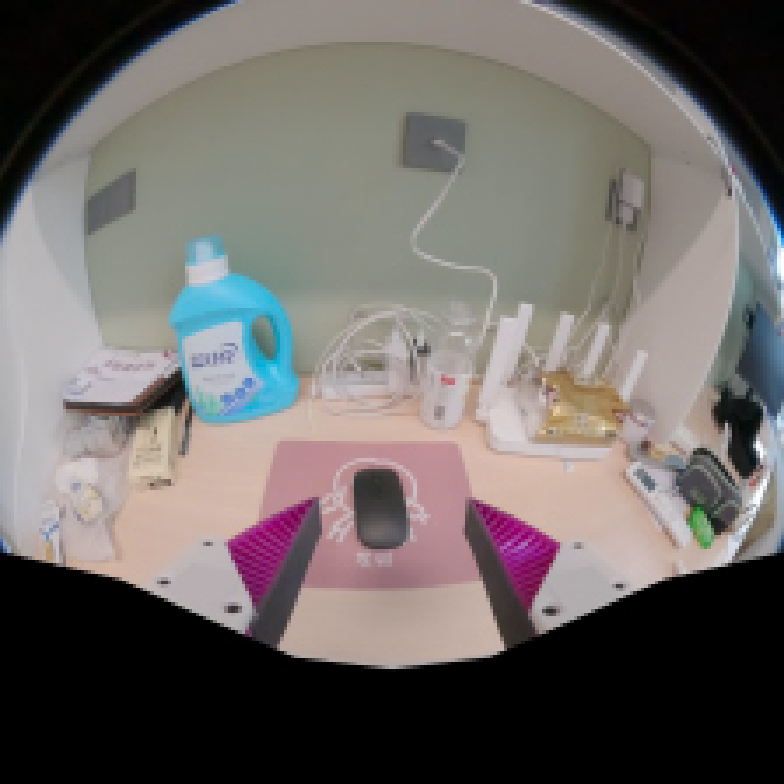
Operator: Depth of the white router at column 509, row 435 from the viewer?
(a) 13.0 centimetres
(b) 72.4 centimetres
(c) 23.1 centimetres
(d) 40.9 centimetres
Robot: (d) 40.9 centimetres
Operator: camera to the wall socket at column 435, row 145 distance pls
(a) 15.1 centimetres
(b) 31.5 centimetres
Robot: (b) 31.5 centimetres
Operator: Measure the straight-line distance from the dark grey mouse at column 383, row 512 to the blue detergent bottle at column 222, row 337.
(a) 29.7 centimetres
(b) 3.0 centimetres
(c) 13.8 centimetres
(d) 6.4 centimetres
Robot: (a) 29.7 centimetres
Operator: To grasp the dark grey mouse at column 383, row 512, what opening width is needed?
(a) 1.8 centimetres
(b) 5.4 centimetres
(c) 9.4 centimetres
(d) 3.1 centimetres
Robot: (b) 5.4 centimetres
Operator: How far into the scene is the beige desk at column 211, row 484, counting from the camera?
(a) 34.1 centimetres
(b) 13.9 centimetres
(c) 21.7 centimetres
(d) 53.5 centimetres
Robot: (a) 34.1 centimetres
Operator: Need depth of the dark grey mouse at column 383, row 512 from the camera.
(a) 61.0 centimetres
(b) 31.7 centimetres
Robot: (b) 31.7 centimetres
